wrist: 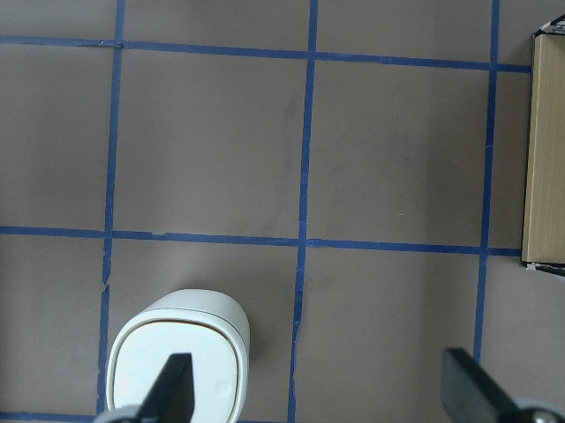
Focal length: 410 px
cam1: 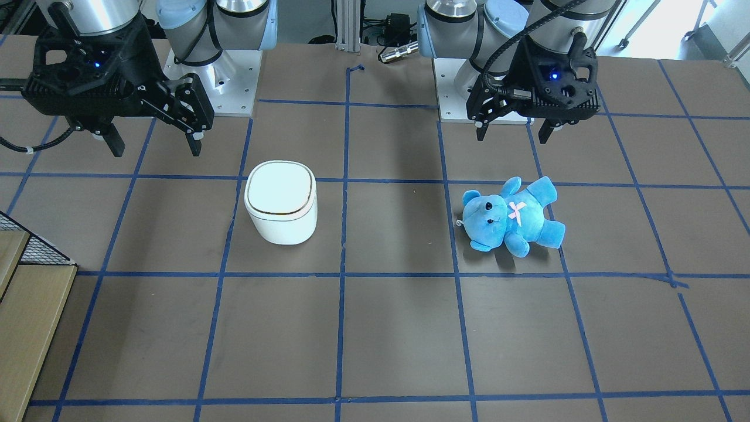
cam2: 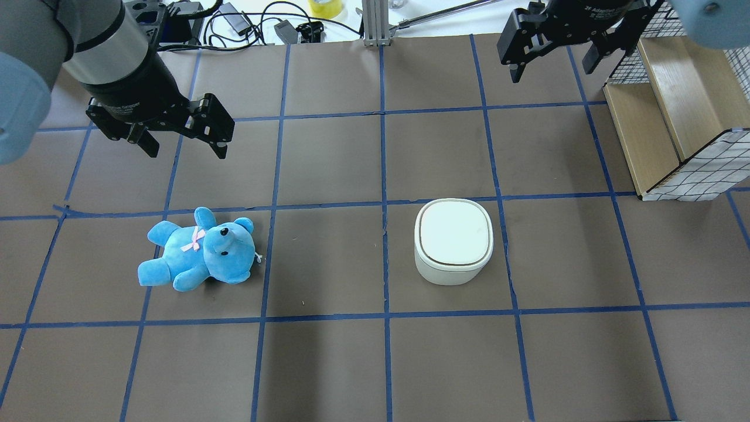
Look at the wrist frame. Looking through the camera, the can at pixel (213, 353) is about 38.5cm away.
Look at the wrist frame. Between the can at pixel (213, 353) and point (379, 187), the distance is 28.5cm.
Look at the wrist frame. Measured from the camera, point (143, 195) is 51.3cm away.
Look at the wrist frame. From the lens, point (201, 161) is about 51.4cm away.
